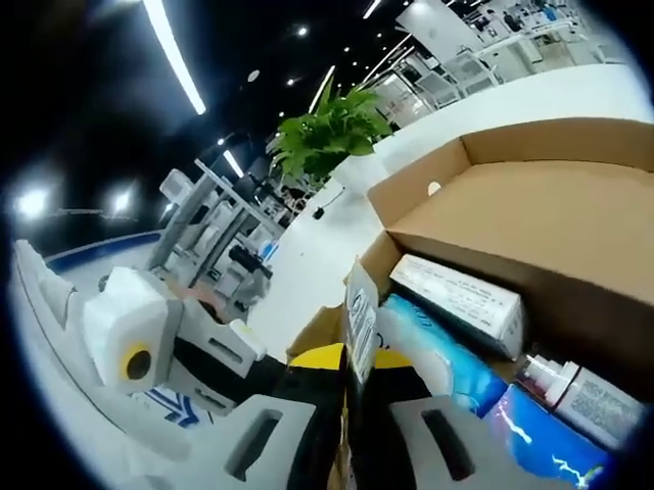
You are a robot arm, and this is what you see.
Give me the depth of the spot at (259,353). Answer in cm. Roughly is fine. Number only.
12

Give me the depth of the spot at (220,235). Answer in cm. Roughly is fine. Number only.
213

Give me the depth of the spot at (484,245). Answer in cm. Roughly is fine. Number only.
10

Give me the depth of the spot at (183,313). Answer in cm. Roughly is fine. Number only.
11

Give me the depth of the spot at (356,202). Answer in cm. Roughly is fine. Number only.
68

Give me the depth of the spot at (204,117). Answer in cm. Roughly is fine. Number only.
221

